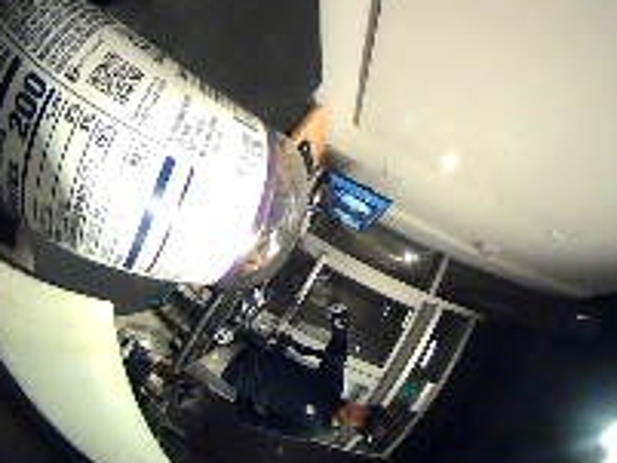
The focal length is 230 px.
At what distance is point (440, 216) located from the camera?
4.527 ft

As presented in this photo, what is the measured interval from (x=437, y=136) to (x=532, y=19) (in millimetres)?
524

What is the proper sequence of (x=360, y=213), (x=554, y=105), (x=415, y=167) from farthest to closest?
(x=360, y=213) > (x=415, y=167) > (x=554, y=105)

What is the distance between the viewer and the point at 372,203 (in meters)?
1.349

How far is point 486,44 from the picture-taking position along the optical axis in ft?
1.005

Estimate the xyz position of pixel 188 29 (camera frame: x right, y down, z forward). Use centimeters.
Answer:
(-18.9, -25.8, 23.1)

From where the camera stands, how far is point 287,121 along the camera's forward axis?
660 mm

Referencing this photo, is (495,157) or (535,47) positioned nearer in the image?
(535,47)

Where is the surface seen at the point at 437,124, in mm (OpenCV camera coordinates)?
(433, -329, 652)

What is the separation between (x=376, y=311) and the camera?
396.7 cm

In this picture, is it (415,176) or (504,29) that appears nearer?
(504,29)

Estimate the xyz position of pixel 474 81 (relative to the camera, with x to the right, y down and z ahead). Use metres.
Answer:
(0.431, -0.348, 0.420)

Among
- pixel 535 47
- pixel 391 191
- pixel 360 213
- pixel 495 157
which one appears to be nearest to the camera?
pixel 535 47

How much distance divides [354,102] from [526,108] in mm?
580

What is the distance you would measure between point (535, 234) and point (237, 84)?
1526mm

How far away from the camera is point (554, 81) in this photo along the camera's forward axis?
279 millimetres

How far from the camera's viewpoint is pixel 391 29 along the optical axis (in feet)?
1.319

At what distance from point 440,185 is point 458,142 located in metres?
0.372

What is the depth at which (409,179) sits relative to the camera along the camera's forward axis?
3.700 feet

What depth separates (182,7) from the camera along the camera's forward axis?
197 mm

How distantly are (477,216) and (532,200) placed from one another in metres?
0.381

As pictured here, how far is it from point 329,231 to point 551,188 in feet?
9.030

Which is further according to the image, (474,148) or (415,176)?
(415,176)
